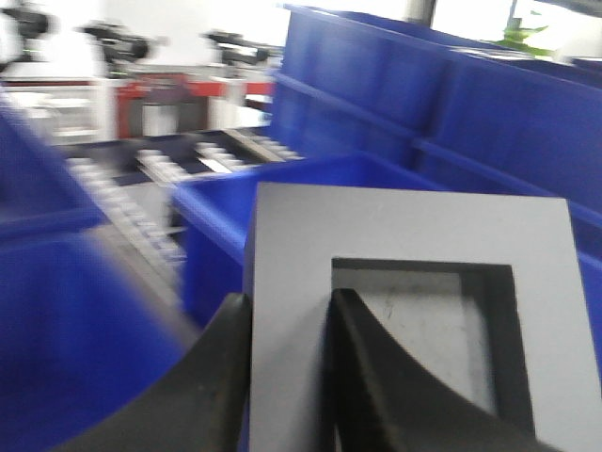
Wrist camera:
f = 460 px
farther from camera (pixel (69, 247) vs pixel (428, 202)): pixel (69, 247)
range to pixel (170, 288) (centimeters): 62
measured depth of pixel (555, 123) (centimeters): 67
Distance (pixel (170, 288), pixel (460, 303)) (centimeters): 53
pixel (460, 303) depth from viewpoint (centimeters): 14
pixel (401, 238) distance to camera (centimeters): 14
